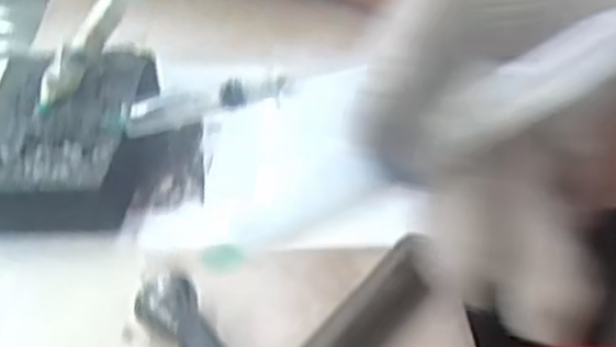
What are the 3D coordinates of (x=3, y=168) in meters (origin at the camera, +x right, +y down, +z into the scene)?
(-0.150, -0.002, 0.397)

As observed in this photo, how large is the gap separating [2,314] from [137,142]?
0.353ft

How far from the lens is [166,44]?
1.812ft

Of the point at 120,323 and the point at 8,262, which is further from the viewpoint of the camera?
the point at 8,262

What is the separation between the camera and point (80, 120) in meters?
0.423

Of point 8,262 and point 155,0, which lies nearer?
point 8,262

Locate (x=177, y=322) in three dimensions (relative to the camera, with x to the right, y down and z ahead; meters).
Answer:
(-0.055, 0.063, 0.328)

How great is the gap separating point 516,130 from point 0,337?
27.0 centimetres

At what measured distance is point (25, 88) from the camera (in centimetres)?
45.0

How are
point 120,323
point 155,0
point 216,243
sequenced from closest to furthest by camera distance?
point 120,323 → point 216,243 → point 155,0

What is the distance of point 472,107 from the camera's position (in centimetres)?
19.7

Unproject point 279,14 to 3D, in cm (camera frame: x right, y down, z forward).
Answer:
(-2.0, -11.9, 58.5)

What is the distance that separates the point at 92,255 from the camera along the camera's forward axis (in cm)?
39.6

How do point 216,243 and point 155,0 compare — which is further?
point 155,0

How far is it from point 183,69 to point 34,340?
24.5 centimetres

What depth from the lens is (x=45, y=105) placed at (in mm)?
434

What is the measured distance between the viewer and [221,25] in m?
0.577

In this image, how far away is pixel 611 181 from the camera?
233mm

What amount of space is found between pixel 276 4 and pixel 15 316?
320mm

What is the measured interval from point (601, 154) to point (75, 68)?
12.30 inches

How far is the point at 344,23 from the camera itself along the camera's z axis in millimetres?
572

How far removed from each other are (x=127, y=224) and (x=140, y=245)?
1.7 cm

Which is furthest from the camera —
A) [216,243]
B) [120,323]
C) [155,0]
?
[155,0]
